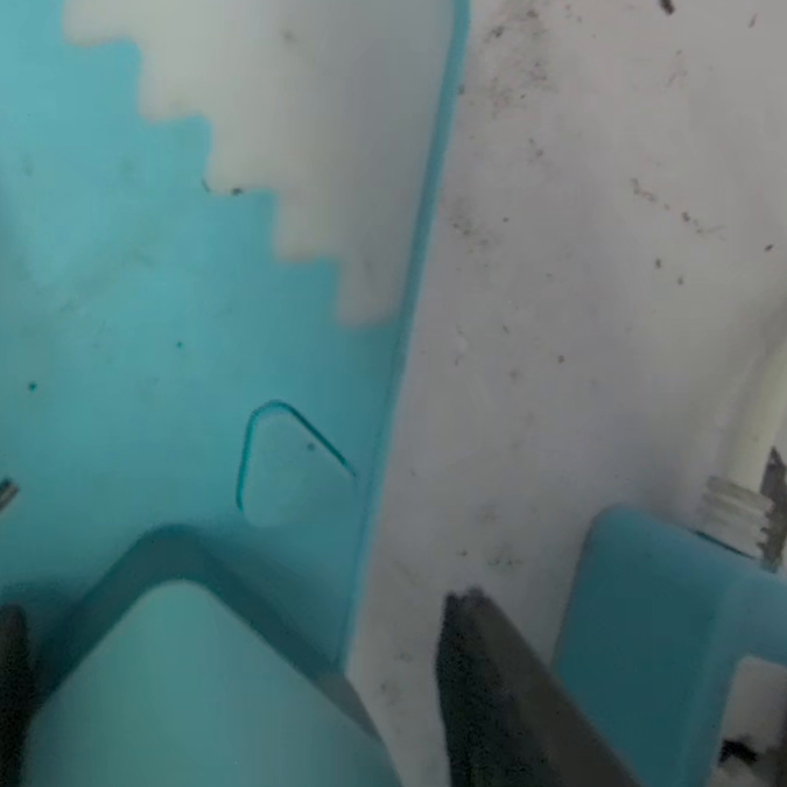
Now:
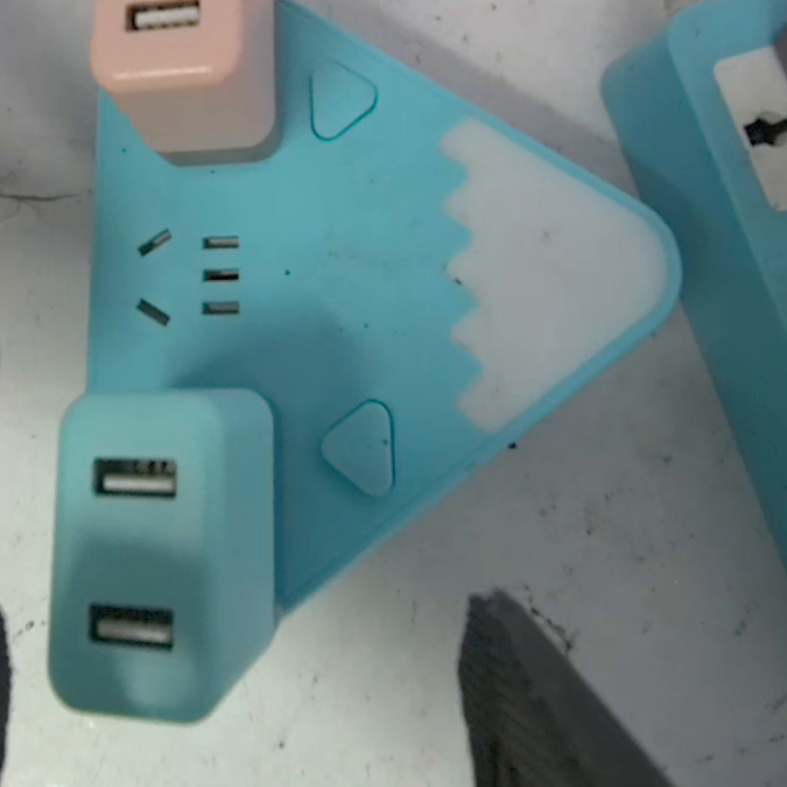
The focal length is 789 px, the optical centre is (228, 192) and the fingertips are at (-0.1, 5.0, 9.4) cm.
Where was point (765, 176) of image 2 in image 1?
out of view
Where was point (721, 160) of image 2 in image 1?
[682, 766]
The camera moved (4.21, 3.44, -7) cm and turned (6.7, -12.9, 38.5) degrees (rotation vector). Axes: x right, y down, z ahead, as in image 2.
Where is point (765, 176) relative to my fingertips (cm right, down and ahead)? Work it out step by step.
Same point in image 1: out of view, so can't triangulate
Depth ≈ 17.2 cm
Right of the camera = (x − centre x) × depth / focal length = (765 − 228) × 17.2 / 789 = 11.7 cm
Down from the camera = (y − centre y) × depth / focal length = (176 − 192) × 17.2 / 789 = -0.3 cm
Offset = (right, down, depth) − fingertips = (11.7, -0.3, 17.2) − (-0.1, 5.0, 9.4) = (11.8, -5.3, 7.8) cm
Between the fingers? no
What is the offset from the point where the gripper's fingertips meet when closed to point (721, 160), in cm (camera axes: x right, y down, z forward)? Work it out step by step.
Same point in image 1: (682, 766)
Lens distortion: small
Corrected for the turn = (682, 766) rotated by (-6.7, 12.9, -38.5) degrees = (1419, 446)
Shift in x = 1419 − 721 = 698 px
Pixels from centre = 1419 − 228 = 1191 px
Depth = (focal length × move right − pixels from centre × move ahead) / shift = (789 × 4.21 − 1191 × (-7)) / 698 = (3321.69 − (-8337)) / 698 = 11658.69 / 698 = 16.7 cm
Right of the camera = (x − centre x) × depth / focal length = (721 − 228) × 16.7 / 789 = 10.4 cm
Down from the camera = (y − centre y) × depth / focal length = (160 − 192) × 16.7 / 789 = -0.7 cm
Offset = (right, down, depth) − fingertips = (10.4, -0.7, 16.7) − (-0.1, 5.0, 9.4) = (10.5, -5.7, 7.3) cm
Between the fingers? no
